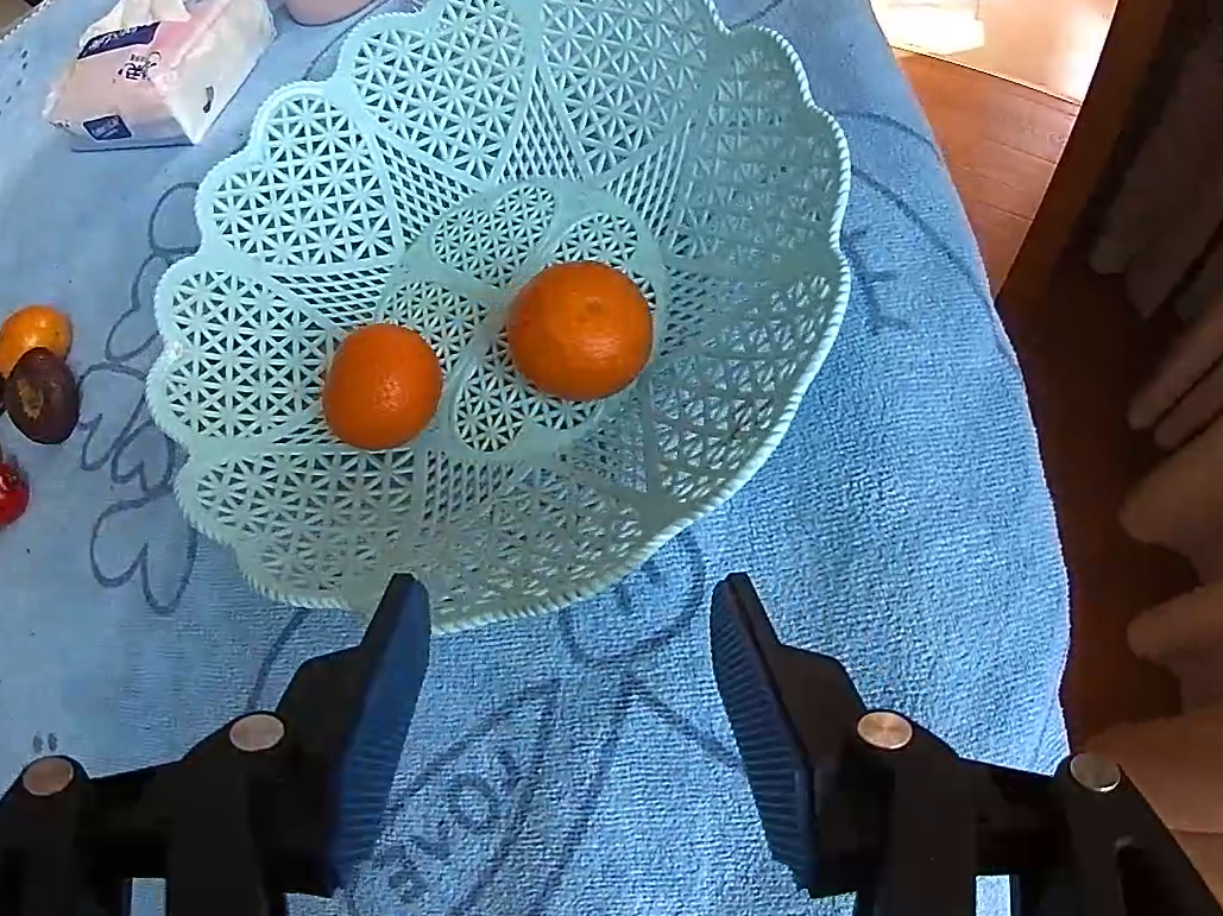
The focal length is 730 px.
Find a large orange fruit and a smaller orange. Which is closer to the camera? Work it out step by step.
Large orange fruit: pixel (574, 321), depth ~ 19.2 cm
Smaller orange: pixel (33, 326), depth ~ 26.6 cm
Depths: 19.2 < 26.6
Closer to the camera: large orange fruit
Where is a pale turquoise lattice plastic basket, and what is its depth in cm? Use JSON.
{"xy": [496, 133], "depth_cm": 25.3}
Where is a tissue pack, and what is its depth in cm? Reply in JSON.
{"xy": [158, 68], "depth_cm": 28.9}
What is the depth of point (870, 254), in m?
0.20
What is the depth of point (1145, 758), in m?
0.47
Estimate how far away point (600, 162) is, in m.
0.24
